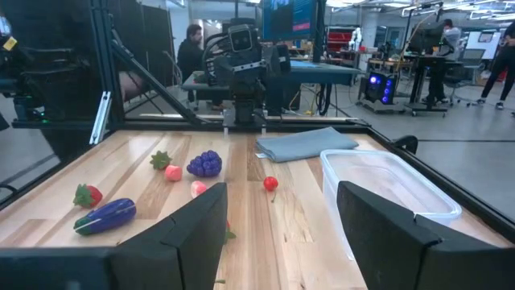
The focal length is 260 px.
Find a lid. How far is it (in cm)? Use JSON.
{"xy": [428, 200], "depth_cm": 33.0}
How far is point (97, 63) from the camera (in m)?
0.713
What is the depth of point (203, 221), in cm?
7.3
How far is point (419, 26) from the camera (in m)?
4.213
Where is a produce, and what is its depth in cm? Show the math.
Location: (106, 217)
Opposite edges: (100, 207), (109, 229)
Span in pixels = sqrt((109 - 100)^2 + (229 - 207)^2) = 24 px
True span ≈ 3.3 cm
Distance from the camera = focal length * true span / span in pixels = 260 * 3.3 / 24 = 35.8 cm
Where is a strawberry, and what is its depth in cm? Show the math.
Location: (88, 196)
Opposite edges: (85, 207), (91, 186)
Span in pixels = sqrt((91 - 85)^2 + (207 - 186)^2) = 22 px
True span ≈ 3.2 cm
Distance from the camera = focal length * true span / span in pixels = 260 * 3.2 / 22 = 37.8 cm
